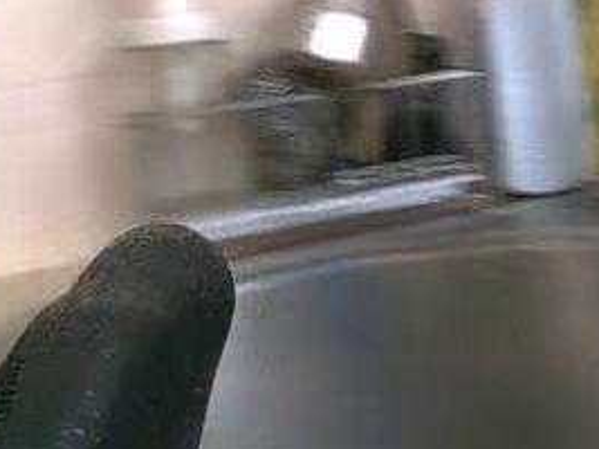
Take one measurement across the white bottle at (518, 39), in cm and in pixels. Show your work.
Physical size ≈ 5.9 cm
Edge pixels: (481, 44), (579, 33)
Size in pixels = sqrt((579 - 481)^2 + (44 - 33)^2) = 99 px
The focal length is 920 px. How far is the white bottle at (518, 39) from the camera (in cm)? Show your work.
Depth = focal length * physical size / size in pixels = 920 * 5.9 / 99 = 54.8 cm
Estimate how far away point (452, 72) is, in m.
0.525
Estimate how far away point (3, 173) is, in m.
0.516
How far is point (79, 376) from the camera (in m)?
0.067
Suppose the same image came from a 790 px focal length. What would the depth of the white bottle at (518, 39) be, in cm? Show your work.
Depth = focal length * physical size / size in pixels = 790 * 5.9 / 99 = 47.1 cm
